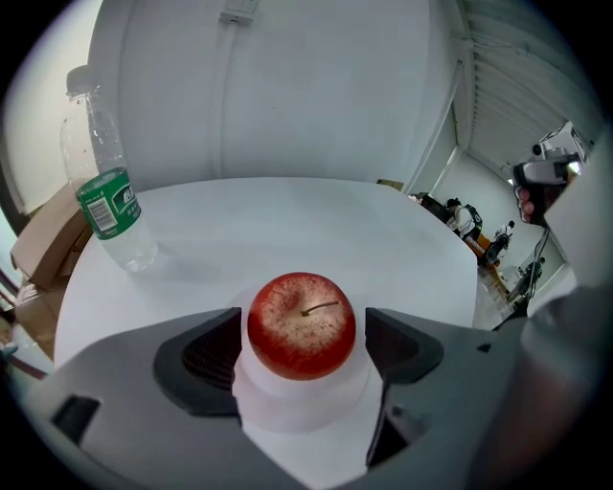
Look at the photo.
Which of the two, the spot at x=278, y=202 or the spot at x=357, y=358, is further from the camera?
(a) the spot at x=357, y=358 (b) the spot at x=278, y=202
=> b
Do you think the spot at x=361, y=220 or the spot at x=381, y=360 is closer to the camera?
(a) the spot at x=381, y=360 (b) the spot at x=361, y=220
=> a
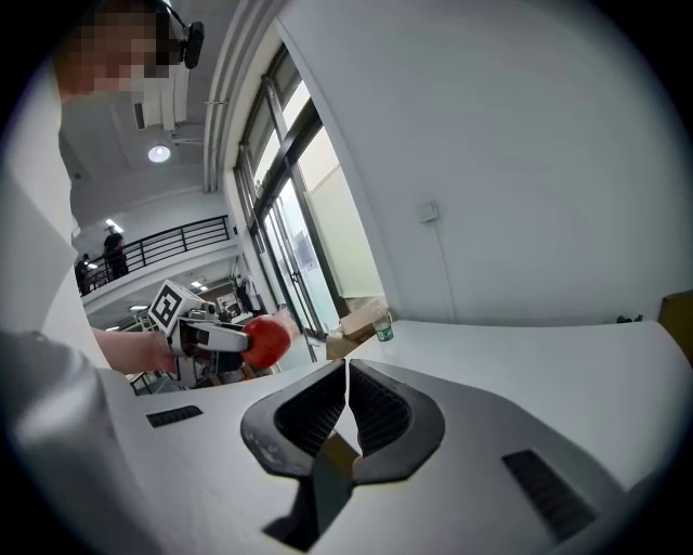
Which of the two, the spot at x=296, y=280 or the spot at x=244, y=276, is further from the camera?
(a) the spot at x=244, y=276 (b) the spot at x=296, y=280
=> a
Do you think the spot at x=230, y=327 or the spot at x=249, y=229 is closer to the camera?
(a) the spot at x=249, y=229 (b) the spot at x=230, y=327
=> b
